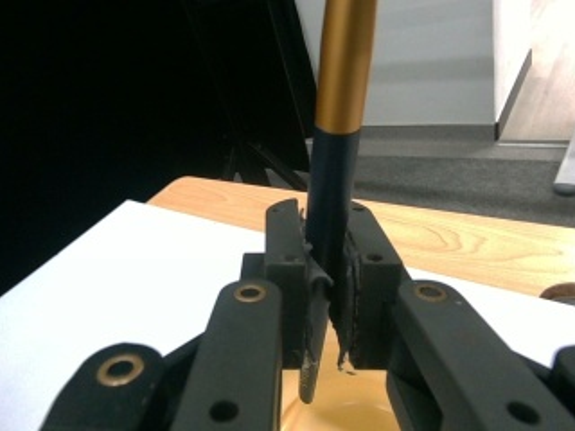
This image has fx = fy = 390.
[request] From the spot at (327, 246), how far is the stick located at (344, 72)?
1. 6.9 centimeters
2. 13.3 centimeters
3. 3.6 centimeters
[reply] 3
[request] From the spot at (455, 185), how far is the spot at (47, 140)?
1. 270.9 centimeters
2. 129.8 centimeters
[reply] 2
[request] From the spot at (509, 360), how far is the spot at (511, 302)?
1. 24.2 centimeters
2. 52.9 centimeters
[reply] 1
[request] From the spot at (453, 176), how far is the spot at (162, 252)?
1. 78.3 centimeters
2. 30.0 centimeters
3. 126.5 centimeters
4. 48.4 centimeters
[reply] 3
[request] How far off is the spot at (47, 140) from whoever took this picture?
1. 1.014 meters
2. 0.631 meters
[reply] 1
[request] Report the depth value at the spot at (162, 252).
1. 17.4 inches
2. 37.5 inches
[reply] 1
